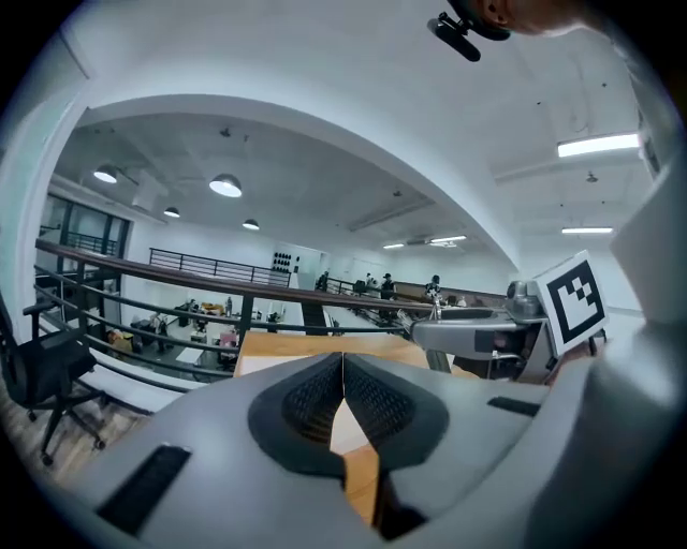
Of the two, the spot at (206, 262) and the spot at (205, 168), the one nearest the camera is the spot at (205, 168).
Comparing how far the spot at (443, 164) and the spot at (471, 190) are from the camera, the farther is the spot at (471, 190).
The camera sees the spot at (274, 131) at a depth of 2.1 m.
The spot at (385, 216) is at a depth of 4.9 m.
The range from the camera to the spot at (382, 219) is 5.2 m.
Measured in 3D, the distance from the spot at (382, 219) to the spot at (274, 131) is 4.0 m.
